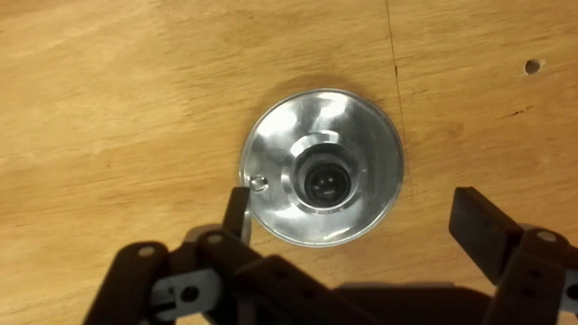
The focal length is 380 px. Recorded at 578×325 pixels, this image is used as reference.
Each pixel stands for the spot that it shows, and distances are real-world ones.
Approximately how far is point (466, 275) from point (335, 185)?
127 millimetres

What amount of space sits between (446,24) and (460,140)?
6.8 centimetres

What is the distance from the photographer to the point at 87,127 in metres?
0.208

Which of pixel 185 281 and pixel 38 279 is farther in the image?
pixel 38 279

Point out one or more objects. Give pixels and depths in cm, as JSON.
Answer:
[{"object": "dark knob", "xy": [327, 185], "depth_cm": 19.8}]

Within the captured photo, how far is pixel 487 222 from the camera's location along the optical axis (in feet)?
0.442

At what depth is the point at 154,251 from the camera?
105mm

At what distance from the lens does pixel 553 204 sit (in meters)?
0.244

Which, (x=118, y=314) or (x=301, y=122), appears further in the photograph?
(x=301, y=122)

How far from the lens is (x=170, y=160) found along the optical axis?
0.711 feet

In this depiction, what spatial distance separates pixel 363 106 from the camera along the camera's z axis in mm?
207

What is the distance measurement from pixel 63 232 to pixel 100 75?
97mm

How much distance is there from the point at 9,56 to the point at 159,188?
0.103 metres

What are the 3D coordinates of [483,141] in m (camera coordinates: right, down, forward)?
(0.117, -0.013, 0.228)

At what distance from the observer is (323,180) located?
0.197m

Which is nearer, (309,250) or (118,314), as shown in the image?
(118,314)

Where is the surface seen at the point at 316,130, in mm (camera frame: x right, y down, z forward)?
(15, -18, 205)

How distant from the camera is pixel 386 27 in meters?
0.206
